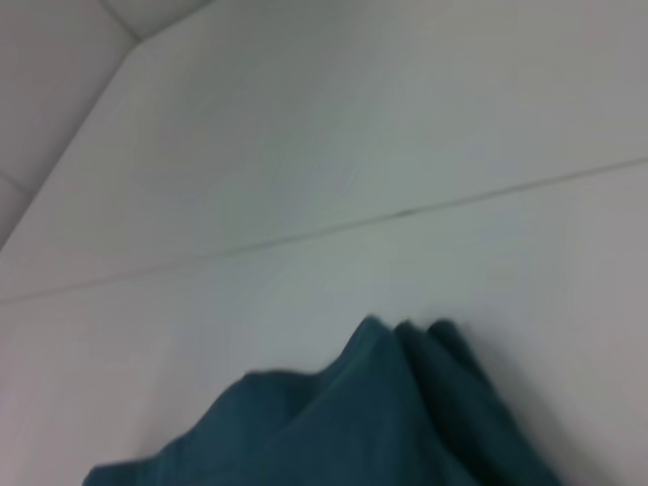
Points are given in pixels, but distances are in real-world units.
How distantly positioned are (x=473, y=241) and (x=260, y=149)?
12.06 inches

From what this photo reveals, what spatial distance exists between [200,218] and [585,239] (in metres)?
0.38

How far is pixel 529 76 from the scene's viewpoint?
0.46 metres

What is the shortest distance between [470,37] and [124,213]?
438mm

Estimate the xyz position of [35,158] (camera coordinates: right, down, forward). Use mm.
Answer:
(-474, -141, 1001)

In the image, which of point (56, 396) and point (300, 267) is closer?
point (300, 267)

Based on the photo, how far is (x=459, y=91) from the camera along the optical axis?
1.617 feet

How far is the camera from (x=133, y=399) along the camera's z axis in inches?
19.49

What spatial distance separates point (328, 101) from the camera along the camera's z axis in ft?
1.99

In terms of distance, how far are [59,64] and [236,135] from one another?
533 mm

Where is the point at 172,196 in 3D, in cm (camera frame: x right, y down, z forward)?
(-17.4, -5.4, 68.2)

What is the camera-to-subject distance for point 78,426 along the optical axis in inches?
20.36

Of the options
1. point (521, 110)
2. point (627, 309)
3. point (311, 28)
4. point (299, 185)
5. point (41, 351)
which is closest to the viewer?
point (627, 309)

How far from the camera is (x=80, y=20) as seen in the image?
1074 mm

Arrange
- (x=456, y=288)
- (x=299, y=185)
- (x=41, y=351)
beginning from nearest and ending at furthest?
(x=456, y=288)
(x=299, y=185)
(x=41, y=351)

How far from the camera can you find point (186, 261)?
0.58 metres

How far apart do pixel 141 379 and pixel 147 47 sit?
77.7 cm

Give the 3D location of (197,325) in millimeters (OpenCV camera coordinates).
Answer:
(-108, 66, 505)

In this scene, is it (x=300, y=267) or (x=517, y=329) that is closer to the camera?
(x=517, y=329)

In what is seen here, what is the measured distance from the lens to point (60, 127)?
1036mm

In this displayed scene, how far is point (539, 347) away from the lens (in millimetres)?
319

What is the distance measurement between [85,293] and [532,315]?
49.6 centimetres

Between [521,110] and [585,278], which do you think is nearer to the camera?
[585,278]
